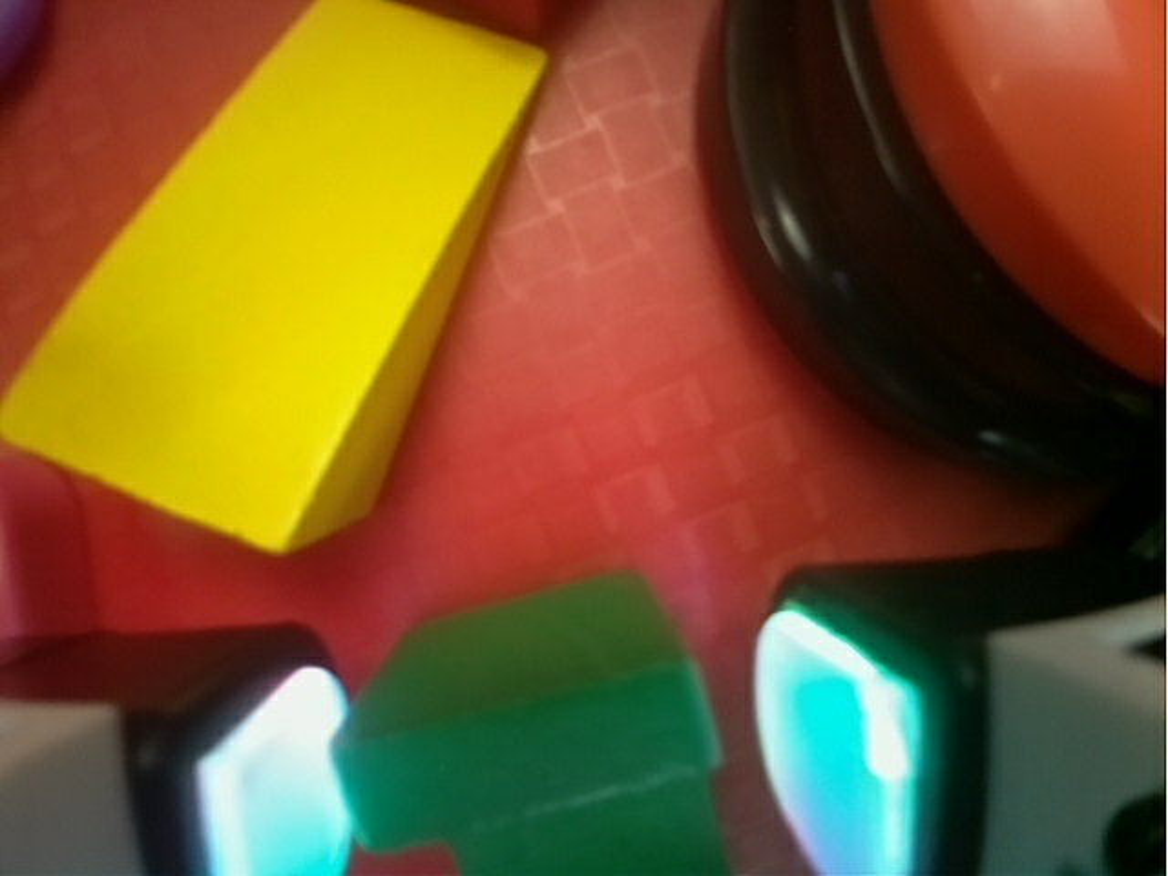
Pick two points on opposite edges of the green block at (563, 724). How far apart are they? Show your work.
Physical span ~ 3.0 cm
Edges: (347, 724), (712, 724)
Apparent span = 712 - 347 = 365 px
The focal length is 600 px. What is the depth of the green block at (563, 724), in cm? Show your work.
Depth = focal length * physical span / apparent span = 600 * 3.0 / 365 = 4.9 cm
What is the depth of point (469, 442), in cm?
7.3
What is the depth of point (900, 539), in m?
0.074
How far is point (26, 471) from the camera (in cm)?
6.8
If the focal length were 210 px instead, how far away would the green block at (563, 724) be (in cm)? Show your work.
Depth = focal length * physical span / apparent span = 210 * 3.0 / 365 = 1.7 cm
